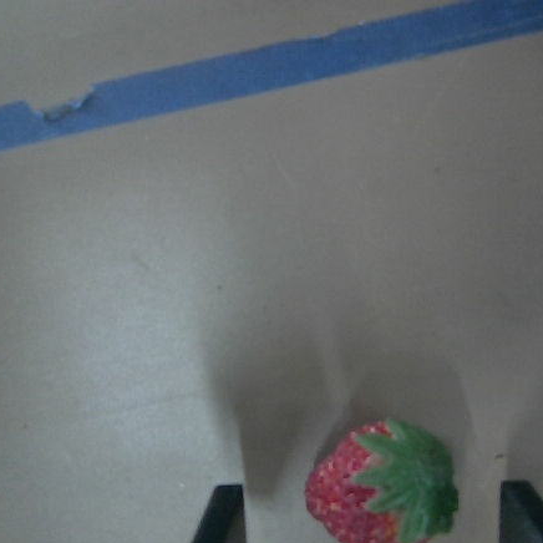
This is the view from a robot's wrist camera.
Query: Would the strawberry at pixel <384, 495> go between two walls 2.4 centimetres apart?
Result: No.
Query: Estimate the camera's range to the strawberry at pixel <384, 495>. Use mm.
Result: Approximately 128 millimetres.
